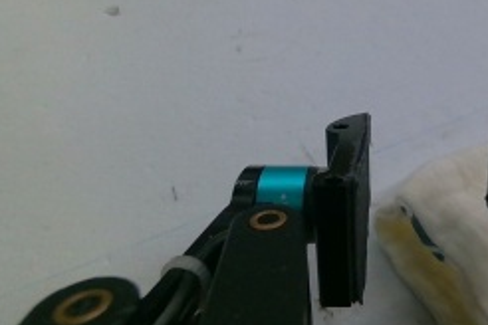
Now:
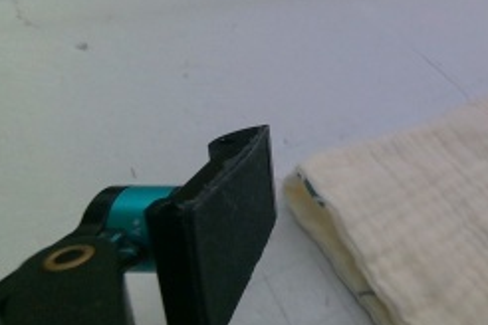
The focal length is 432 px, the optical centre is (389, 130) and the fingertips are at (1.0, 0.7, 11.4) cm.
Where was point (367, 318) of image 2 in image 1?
out of view
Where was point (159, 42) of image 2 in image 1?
[206, 4]
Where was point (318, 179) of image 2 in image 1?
[431, 217]
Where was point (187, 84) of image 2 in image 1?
[241, 61]
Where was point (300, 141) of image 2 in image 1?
[391, 143]
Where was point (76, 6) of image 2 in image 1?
out of view
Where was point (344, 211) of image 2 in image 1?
[473, 269]
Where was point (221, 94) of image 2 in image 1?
[284, 74]
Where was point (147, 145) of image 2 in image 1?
[193, 151]
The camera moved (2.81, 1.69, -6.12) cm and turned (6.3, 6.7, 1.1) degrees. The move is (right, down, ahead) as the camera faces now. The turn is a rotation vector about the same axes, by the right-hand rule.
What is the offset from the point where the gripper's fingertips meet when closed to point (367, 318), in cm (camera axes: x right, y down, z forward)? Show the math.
Match in image 1: out of view, so can't triangulate
Estimated depth ≈ 15.4 cm
Right of the camera = (x - centre x) × depth / focal length = (367 - 389) × 15.4 / 432 = -0.8 cm
Down from the camera = (y - centre y) × depth / focal length = (318 - 130) × 15.4 / 432 = 6.7 cm
Offset = (right, down, depth) - fingertips = (-0.8, 6.7, 15.4) - (1.0, 0.7, 11.4) = (-1.8, 6.0, 4.0) cm
If I closed now, would that point be between the fingertips? no
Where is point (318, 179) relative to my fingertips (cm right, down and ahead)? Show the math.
Match in image 1: (431, 217)
Lens distortion: small
With the camera's turn undone = (431, 217) rotated by (-6.3, -6.7, -1.1) degrees = (383, 267)
Disparity in y = 267 - 179 = 88 px
Pixels from centre = 267 - 130 = 137 px
Depth = (focal length × move down - pixels from centre × move ahead) / disparity = (432 × 1.69 - 137 × (-6.12)) / 88 = (730.08 - (-838.44)) / 88 = 1568.52 / 88 = 17.8 cm
Right of the camera = (x - centre x) × depth / focal length = (318 - 389) × 17.8 / 432 = -2.9 cm
Down from the camera = (y - centre y) × depth / focal length = (179 - 130) × 17.8 / 432 = 2.0 cm
Offset = (right, down, depth) - fingertips = (-2.9, 2.0, 17.8) - (1.0, 0.7, 11.4) = (-3.9, 1.3, 6.4) cm
If I closed now, would that point be between the fingertips? no
